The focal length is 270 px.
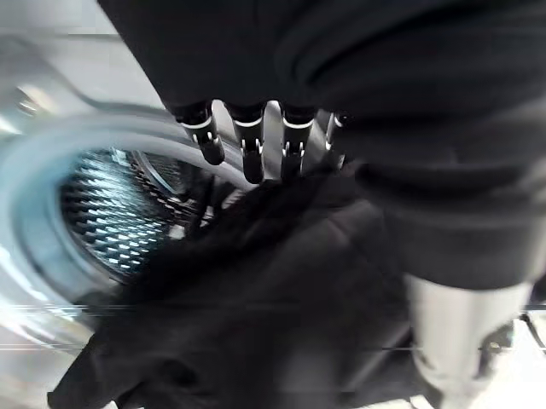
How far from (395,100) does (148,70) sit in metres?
0.080

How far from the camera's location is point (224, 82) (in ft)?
0.287

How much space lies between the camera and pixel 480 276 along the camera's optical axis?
0.267 feet

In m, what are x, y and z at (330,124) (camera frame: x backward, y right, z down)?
(-0.176, 0.034, -0.063)

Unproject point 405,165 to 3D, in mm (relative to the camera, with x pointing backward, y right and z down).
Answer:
(-72, 34, -15)

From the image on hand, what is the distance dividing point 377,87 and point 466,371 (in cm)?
12.7

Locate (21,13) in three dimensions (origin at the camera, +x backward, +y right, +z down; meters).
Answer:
(-0.190, -0.189, -0.152)

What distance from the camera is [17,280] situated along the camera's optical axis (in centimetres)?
38.2

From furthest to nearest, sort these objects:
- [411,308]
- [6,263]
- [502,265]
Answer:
[6,263]
[411,308]
[502,265]

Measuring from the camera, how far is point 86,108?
9.75 inches

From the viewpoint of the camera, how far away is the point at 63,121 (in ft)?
0.825

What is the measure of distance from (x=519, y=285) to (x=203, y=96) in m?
0.122

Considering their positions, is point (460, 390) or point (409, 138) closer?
point (409, 138)

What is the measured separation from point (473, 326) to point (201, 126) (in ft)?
0.490

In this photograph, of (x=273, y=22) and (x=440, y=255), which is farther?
(x=440, y=255)

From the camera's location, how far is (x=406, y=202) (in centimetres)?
7.8

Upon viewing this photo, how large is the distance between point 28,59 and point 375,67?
0.279 metres

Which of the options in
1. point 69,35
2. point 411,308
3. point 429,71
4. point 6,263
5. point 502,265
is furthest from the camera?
point 6,263

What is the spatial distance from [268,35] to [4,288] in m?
0.517

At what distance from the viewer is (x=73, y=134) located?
0.263 meters

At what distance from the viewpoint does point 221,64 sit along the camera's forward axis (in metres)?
0.080

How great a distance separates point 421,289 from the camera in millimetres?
101

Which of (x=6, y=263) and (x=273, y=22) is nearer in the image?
(x=273, y=22)
